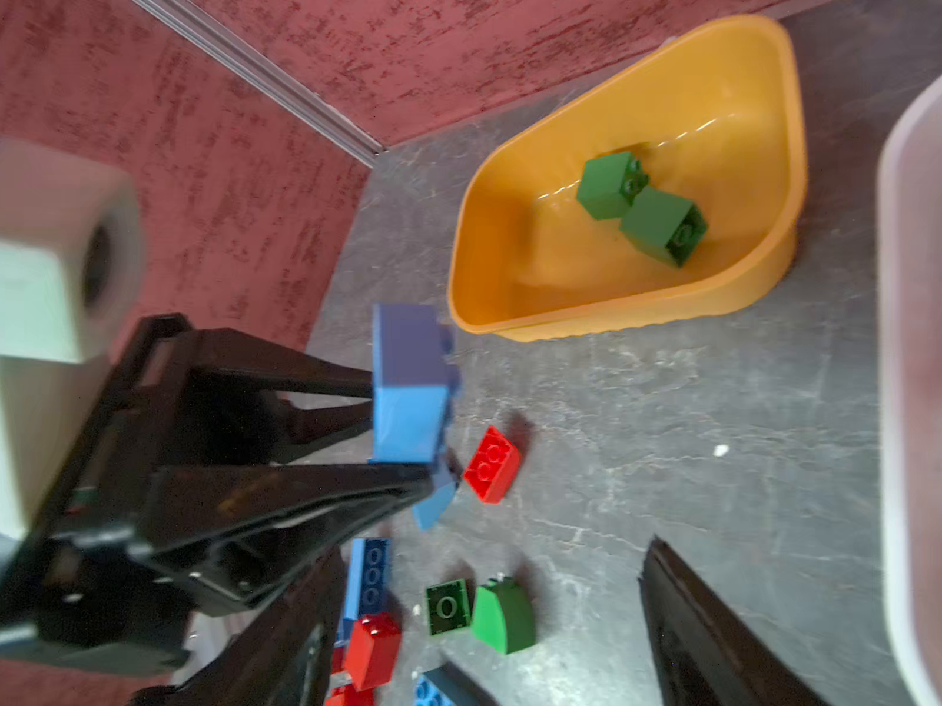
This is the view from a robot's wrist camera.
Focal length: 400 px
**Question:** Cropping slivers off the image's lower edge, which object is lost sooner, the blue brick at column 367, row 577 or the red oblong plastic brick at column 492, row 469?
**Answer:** the blue brick

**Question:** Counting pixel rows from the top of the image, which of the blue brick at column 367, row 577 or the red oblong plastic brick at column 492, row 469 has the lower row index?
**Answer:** the red oblong plastic brick

